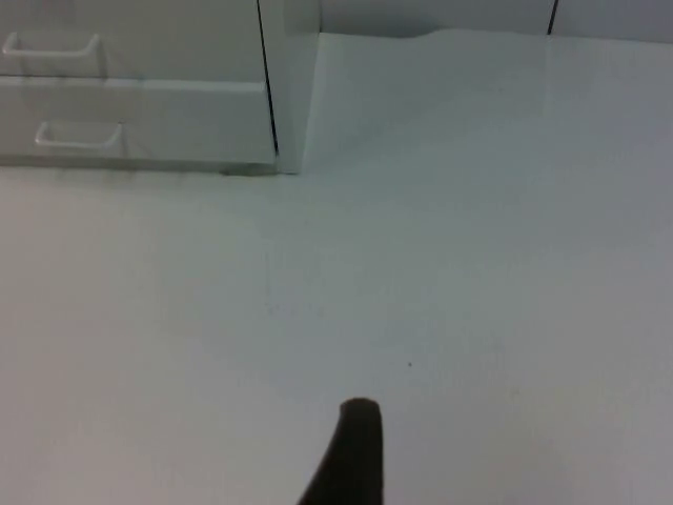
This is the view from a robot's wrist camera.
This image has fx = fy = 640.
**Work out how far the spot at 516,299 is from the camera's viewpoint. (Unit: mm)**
I'd say 482mm.

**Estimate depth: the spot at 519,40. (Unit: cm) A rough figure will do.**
Looks like 70cm.

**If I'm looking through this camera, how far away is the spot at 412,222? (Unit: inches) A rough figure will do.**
The depth is 21in.

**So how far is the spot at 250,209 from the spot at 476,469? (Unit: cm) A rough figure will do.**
They're about 28cm apart.

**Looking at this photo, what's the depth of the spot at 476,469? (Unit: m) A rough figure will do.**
It's about 0.40m away.

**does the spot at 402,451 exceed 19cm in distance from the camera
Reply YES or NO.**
YES

